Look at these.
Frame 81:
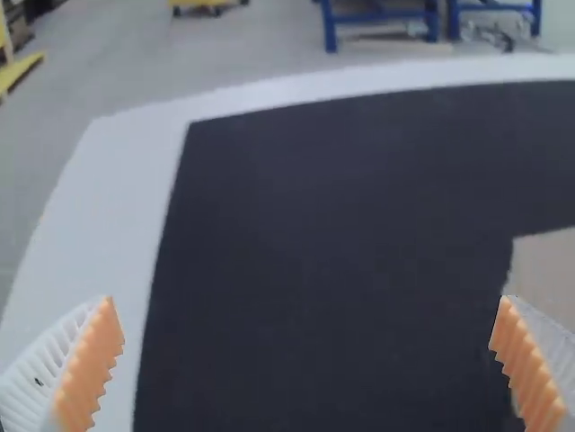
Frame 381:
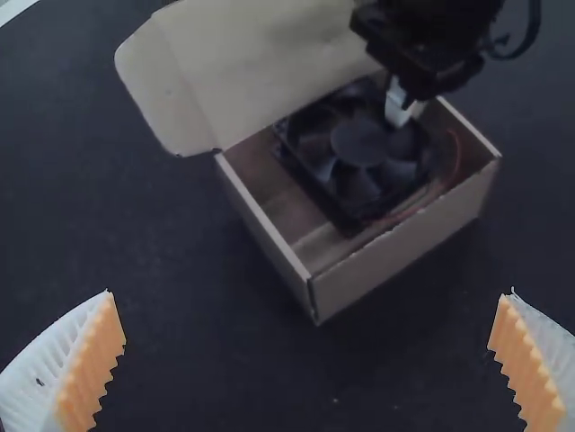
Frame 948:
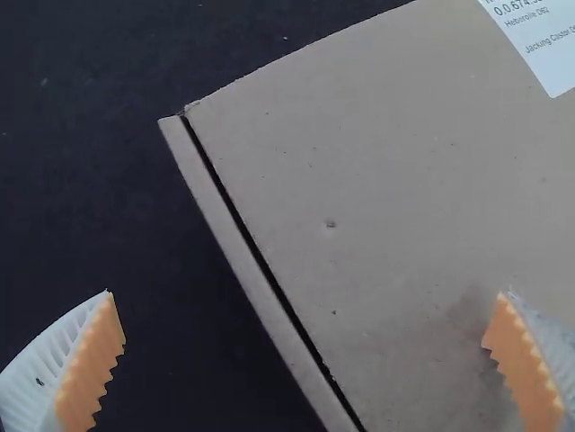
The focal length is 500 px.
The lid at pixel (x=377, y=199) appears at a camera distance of thirteen centimetres.
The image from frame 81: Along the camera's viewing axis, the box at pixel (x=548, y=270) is thirty-five centimetres out.
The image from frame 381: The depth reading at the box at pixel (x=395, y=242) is thirty-four centimetres.
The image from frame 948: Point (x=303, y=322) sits twelve centimetres from the camera.
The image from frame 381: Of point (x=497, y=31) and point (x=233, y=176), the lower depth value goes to point (x=233, y=176).
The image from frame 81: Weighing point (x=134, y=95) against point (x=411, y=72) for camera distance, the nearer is point (x=411, y=72).
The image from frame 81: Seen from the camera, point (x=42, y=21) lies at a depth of six hundred seventy-four centimetres.
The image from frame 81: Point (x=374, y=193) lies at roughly sixty-nine centimetres from the camera.
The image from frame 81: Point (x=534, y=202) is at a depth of sixty-four centimetres.
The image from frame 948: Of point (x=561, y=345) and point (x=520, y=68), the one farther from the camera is point (x=520, y=68).
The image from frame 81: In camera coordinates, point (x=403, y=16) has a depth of three hundred thirty-eight centimetres.
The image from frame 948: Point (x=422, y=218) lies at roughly thirteen centimetres from the camera.
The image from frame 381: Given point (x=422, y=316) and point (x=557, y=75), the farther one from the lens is point (x=557, y=75).
